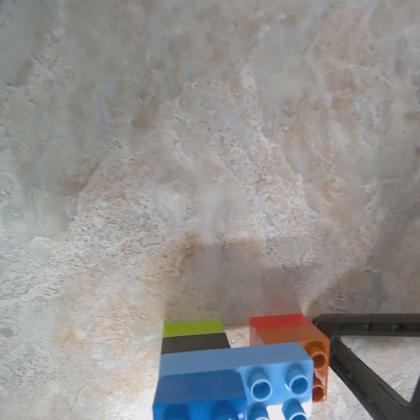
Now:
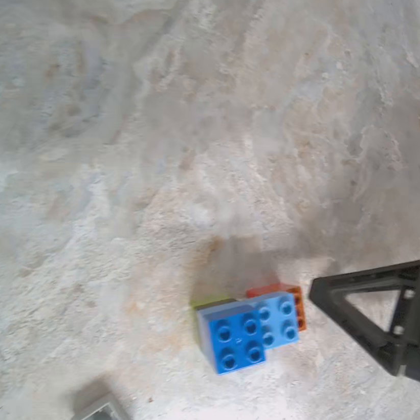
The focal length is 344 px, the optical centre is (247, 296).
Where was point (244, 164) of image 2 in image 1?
[240, 120]
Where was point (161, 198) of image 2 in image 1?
[106, 175]
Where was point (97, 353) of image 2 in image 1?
[21, 396]
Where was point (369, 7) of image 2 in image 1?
out of view
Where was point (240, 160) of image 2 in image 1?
[234, 113]
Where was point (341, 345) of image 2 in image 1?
hidden
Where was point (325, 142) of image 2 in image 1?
[379, 82]
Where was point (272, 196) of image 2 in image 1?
[284, 173]
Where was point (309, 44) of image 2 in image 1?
out of view
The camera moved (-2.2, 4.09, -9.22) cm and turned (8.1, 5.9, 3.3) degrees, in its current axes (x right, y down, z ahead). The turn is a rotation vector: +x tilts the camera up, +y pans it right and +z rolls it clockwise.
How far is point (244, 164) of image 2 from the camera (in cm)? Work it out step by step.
Same point in image 1: (240, 120)
Lens distortion: small, but non-square pixels can throw off triangulation
Depth ≈ 26.5 cm
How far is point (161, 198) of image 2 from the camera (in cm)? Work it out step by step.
Same point in image 1: (106, 175)
Lens distortion: small, but non-square pixels can throw off triangulation
Depth ≈ 24.9 cm
